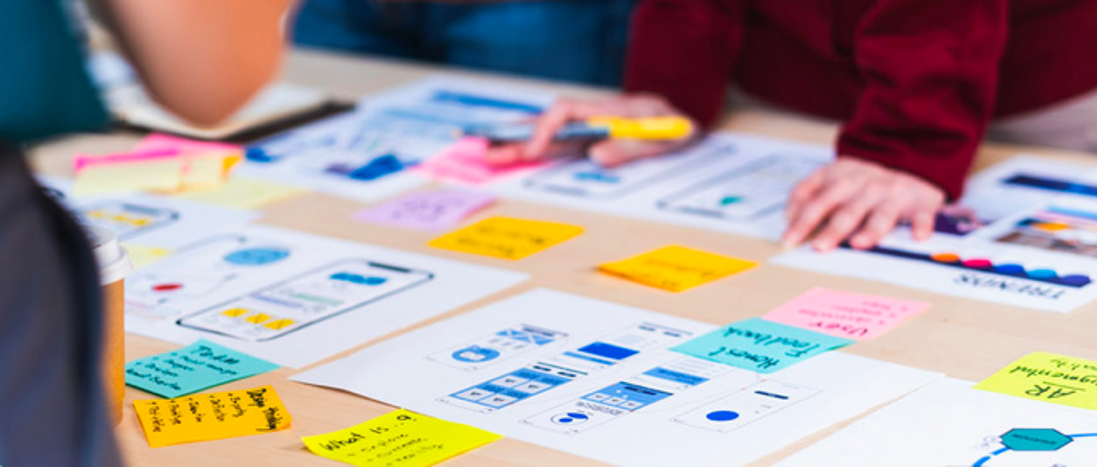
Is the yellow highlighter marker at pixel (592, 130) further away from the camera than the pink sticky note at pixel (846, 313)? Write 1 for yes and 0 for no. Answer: 1
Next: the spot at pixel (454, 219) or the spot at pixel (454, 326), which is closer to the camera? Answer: spot at pixel (454, 326)
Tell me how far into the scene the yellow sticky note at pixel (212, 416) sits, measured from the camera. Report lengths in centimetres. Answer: 90.0
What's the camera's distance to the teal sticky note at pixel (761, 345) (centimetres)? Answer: 95.5
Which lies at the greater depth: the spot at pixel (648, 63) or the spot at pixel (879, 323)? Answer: spot at pixel (648, 63)
